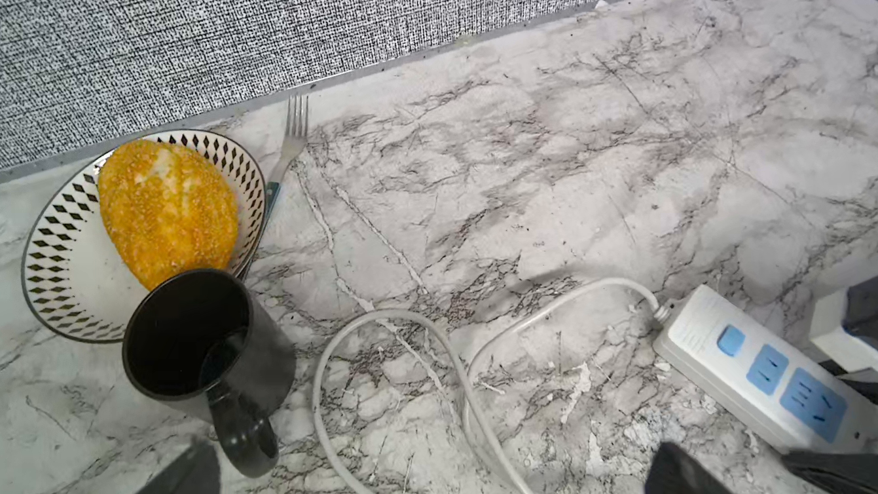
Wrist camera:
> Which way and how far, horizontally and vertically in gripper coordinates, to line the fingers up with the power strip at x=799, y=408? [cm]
Right 25.0cm; down 15.1cm
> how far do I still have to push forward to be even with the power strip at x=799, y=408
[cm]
14.4cm
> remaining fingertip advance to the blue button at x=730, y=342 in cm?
17.8cm
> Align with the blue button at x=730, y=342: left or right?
Right
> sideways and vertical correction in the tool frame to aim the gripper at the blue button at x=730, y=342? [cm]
Right 21.7cm; down 12.9cm
